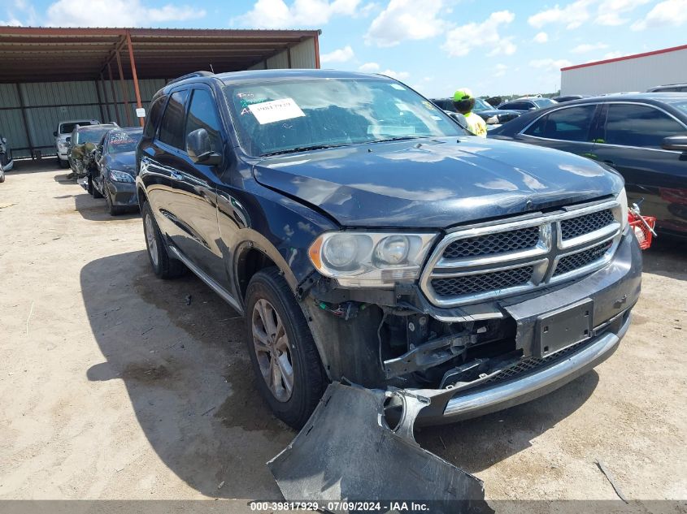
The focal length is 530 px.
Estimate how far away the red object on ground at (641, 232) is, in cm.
418.4
